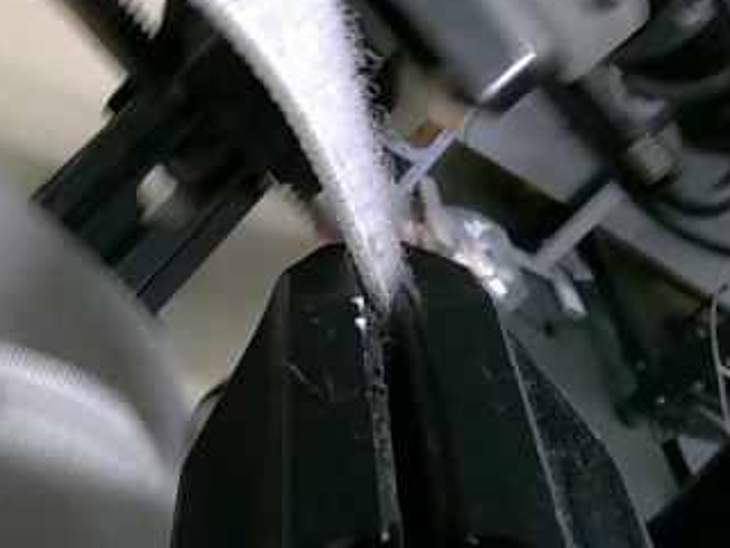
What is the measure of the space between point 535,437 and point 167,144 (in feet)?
0.367

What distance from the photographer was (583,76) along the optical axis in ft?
0.467

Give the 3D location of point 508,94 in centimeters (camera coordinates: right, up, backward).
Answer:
(2.3, 2.9, -14.2)

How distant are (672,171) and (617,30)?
37 mm

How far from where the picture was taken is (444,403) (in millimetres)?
67

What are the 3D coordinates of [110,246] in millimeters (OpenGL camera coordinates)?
(-47, 5, -161)

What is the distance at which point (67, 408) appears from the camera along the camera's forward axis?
85mm

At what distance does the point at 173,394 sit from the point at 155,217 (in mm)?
58

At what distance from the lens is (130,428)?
0.092m

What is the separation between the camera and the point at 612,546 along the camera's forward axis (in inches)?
2.46

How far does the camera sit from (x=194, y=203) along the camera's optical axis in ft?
0.551

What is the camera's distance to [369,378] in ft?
0.222

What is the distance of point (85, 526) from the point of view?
3.23 inches

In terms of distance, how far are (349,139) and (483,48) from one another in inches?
2.54

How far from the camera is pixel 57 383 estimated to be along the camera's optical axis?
0.087 meters

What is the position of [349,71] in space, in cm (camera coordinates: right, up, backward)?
(-0.2, 2.1, -9.1)
